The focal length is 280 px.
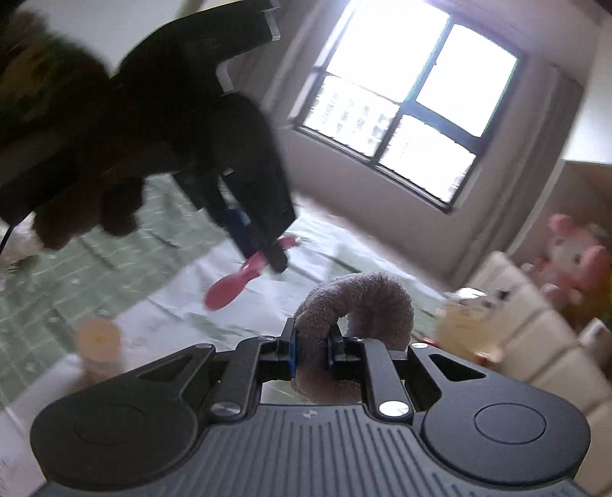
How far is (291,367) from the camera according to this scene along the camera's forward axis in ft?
0.291

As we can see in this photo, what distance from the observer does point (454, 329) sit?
0.619 metres

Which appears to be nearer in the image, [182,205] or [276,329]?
[276,329]

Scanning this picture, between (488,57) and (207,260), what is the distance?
2.338 metres

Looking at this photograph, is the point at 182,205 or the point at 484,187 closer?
the point at 182,205

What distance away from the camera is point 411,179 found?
1941 millimetres

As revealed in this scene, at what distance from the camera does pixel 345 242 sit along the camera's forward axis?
1177mm

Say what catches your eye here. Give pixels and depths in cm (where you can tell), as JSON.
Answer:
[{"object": "pale cup", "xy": [100, 340], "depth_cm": 28.1}, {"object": "bed", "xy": [57, 267]}, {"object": "plush ring", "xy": [359, 306]}]

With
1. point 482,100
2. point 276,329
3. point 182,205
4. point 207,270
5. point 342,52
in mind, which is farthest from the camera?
point 342,52

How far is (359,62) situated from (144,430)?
235.2 cm

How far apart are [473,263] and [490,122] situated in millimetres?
1051

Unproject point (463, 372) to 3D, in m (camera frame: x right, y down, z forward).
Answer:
(0.044, 0.033, 0.069)

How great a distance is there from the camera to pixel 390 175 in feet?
6.421

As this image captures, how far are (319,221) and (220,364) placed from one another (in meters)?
1.189

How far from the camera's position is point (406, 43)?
1.625m

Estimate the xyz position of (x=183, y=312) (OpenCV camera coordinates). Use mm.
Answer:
(-246, 107, 514)

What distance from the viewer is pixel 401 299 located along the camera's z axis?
0.395 ft

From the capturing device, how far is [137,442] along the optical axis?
39 millimetres
